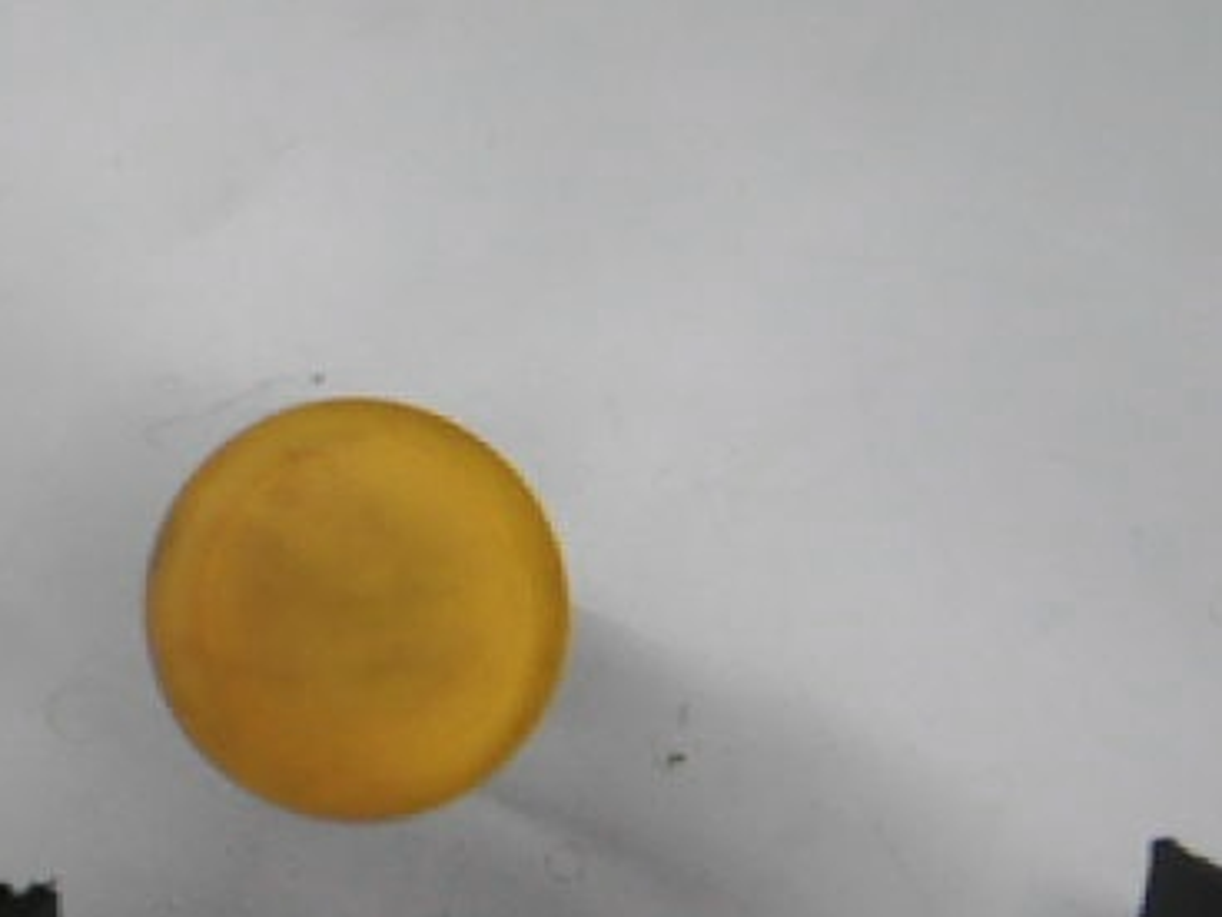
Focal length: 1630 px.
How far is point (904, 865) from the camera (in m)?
0.234
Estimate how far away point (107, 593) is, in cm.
21.7
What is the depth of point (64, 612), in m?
0.216
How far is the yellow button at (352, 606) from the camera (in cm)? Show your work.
Real span ≈ 3.8 cm
Edge pixels: (170, 515), (547, 704)
Apparent span = sqrt((547 - 170)^2 + (704 - 515)^2) = 422 px
Depth = focal length * real span / apparent span = 1630 * 3.8 / 422 = 14.7 cm
